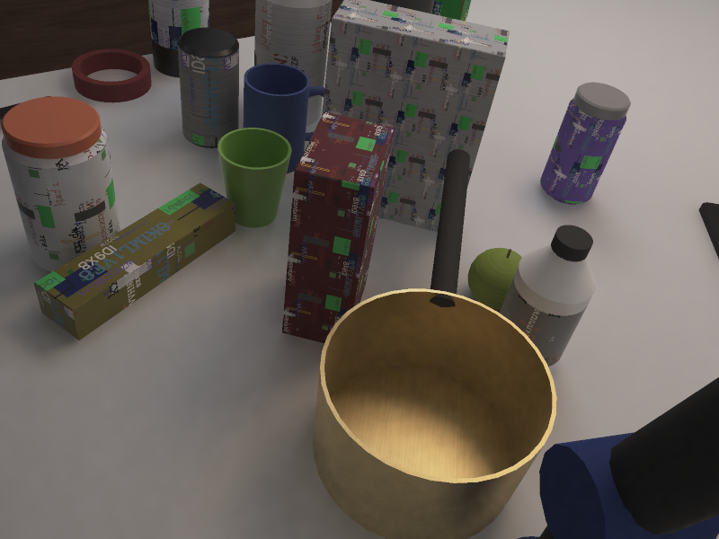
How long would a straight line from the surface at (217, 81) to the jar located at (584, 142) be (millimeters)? 411 millimetres.
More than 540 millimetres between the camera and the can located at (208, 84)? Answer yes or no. Yes.
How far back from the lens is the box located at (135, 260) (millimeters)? 611 millimetres.
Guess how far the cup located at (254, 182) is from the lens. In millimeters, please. 671 millimetres.
